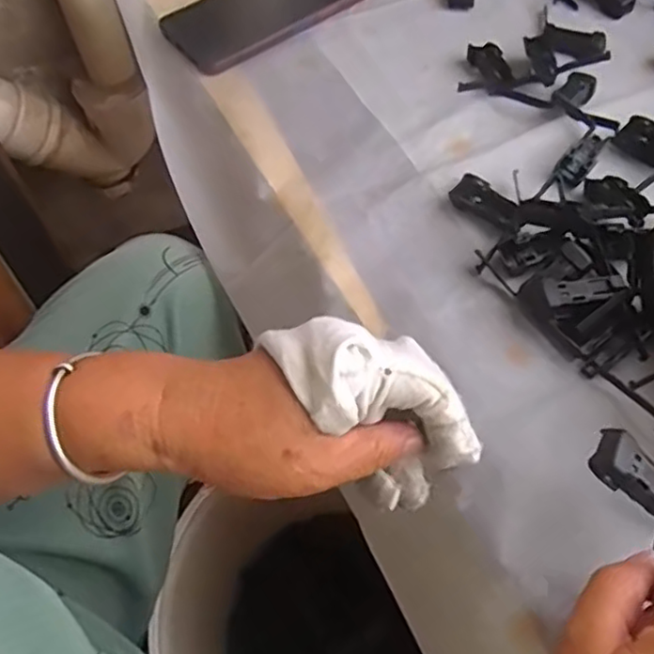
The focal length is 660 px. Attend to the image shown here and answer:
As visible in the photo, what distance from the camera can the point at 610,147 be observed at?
1.444 feet

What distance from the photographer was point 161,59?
1.684 ft

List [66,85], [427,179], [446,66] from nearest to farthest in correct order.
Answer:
[427,179] → [446,66] → [66,85]

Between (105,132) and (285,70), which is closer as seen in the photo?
(285,70)

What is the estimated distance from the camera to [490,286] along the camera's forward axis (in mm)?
393

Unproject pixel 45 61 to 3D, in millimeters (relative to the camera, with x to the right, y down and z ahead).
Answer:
(-295, -279, 715)

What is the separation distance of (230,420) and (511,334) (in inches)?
7.25

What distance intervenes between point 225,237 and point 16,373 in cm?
19.1

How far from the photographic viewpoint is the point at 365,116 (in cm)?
47.2

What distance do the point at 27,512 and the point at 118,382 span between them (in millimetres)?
195

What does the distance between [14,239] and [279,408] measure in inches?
23.32

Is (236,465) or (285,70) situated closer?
(236,465)

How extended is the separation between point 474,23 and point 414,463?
38.0 cm

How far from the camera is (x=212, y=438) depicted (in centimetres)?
26.3

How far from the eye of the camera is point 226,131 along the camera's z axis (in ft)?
1.55

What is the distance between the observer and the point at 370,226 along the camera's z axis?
0.41 metres

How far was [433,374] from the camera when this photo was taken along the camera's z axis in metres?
0.28

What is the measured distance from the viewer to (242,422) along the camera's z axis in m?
0.26

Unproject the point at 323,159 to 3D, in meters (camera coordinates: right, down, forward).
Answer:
(-0.002, -0.113, 0.445)

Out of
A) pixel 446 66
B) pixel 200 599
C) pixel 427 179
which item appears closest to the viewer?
pixel 427 179

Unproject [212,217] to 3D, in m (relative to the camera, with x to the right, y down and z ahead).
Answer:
(-0.077, -0.075, 0.457)

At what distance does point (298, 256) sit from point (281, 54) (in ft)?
0.64

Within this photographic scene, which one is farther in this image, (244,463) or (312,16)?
(312,16)
